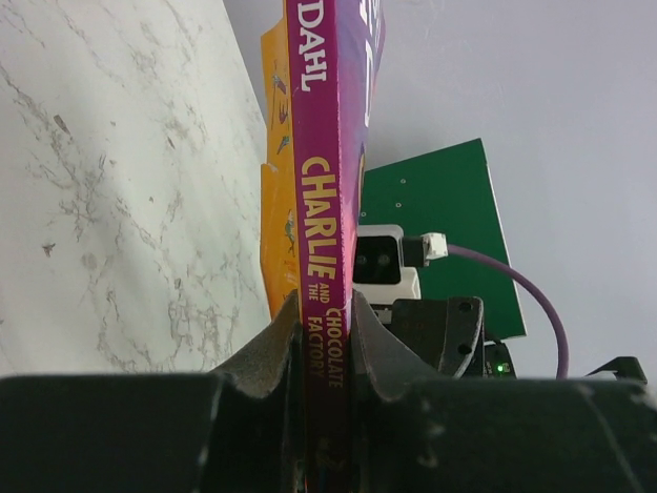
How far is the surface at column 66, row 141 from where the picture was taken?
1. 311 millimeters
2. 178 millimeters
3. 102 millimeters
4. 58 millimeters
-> 1
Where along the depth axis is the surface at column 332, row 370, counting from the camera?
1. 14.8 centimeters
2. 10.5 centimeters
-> 2
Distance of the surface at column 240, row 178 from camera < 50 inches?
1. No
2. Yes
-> 2
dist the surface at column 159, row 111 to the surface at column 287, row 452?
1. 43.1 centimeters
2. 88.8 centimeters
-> 1
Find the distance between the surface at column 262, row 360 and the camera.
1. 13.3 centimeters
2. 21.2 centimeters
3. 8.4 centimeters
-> 3
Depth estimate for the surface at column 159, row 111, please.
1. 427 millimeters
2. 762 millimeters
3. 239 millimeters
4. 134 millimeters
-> 1
